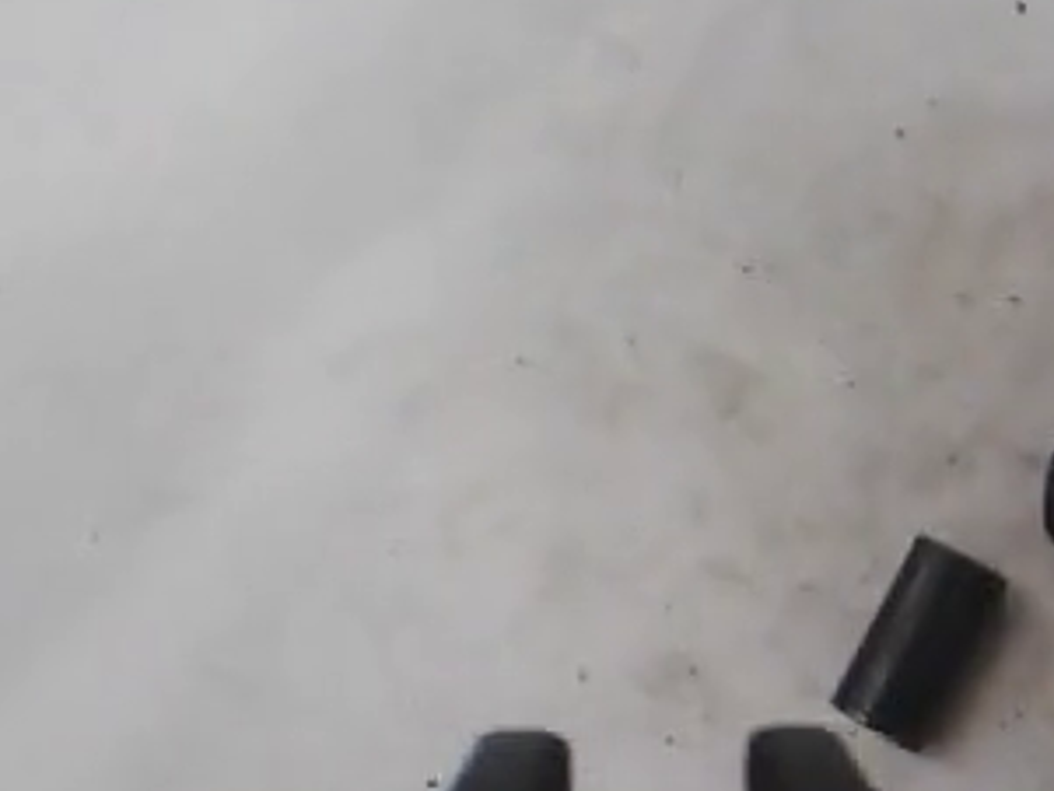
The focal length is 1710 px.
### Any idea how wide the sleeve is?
The width across the sleeve works out to 19 millimeters.

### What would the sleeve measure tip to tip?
A ruler laid along the sleeve would read about 34 millimeters.

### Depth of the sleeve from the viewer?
The depth of the sleeve is 296 millimeters.

